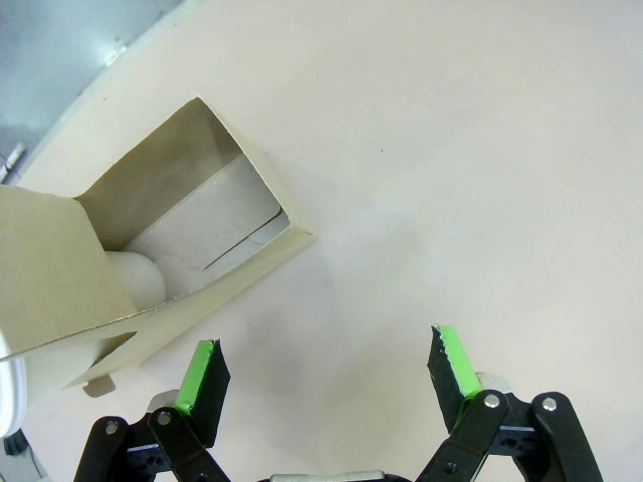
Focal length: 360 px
Can you tell how much farther the camera is from the carrier near (172,215) than from point (95,339) in millimeters?
131
Report the depth value at point (593,231). Measure in millimeters.
214
Find the distance between point (471,412) and the camera. Measure in millimeters.
89
From this vantage point, how far off is point (194,278) in millimeters?
256
Depth reading at point (163,246) in millimeters?
262
how far point (194,278) from the carrier near (172,215)
Measure in millimeters.
52
